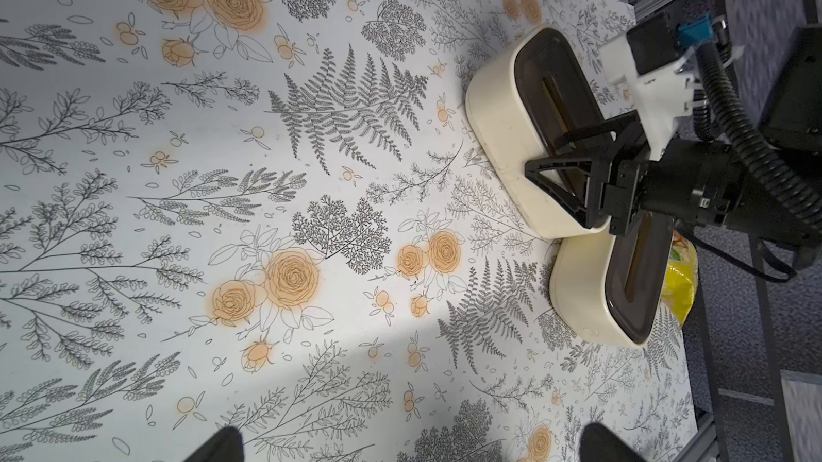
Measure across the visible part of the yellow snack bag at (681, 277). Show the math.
Actual span ≈ 10.4 cm
Edges: (674, 313), (689, 241)
Apparent span = √((689 − 674)² + (313 − 241)²) = 74 px
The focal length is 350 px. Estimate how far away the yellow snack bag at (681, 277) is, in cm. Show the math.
Distance from the camera = focal length × actual span ÷ apparent span = 350 × 10.4 ÷ 74 = 49.2 cm
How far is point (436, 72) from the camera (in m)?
0.35
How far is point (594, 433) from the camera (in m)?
0.08
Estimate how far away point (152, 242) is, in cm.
21.8
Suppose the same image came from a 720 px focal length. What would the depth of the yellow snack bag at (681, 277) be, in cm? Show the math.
Distance from the camera = focal length × actual span ÷ apparent span = 720 × 10.4 ÷ 74 = 101.2 cm
